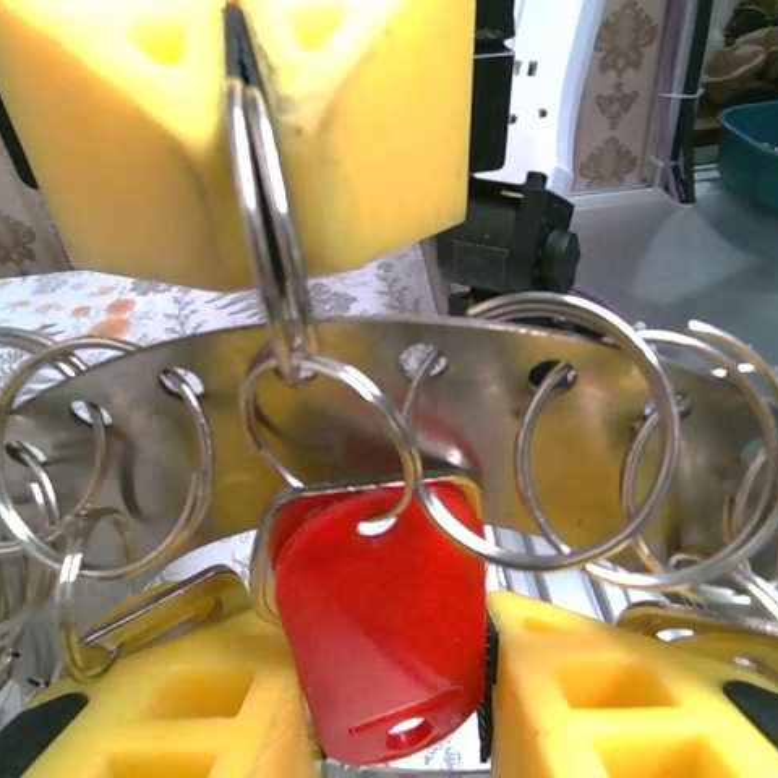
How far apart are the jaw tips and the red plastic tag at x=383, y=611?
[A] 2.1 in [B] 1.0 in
B
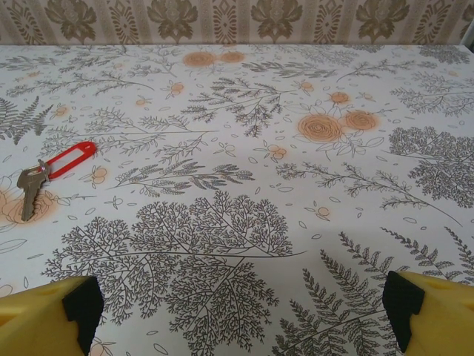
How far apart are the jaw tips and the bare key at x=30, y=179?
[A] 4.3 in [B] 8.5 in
B
